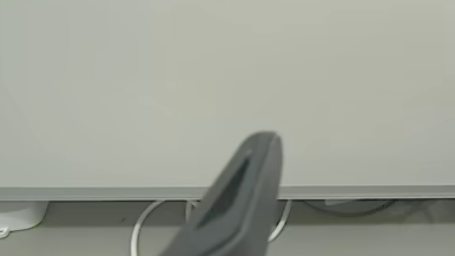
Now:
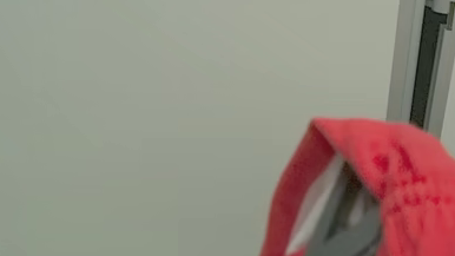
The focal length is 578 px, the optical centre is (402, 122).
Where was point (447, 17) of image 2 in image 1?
out of view
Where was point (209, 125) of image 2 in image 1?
out of view
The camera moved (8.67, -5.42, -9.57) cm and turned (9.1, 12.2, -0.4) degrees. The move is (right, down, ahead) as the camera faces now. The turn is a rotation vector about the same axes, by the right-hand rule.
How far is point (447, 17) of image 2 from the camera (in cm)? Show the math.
Same point in image 1: out of view, so can't triangulate
Depth: about 68.9 cm
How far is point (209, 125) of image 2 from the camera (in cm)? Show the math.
Same point in image 1: out of view, so can't triangulate
Depth: about 67.7 cm
